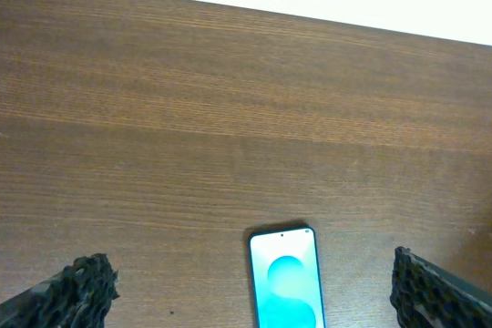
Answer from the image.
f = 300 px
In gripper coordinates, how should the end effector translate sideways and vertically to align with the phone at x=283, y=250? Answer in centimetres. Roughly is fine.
3 centimetres right, then 16 centimetres down
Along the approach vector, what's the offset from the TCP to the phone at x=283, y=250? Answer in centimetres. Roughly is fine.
18 centimetres
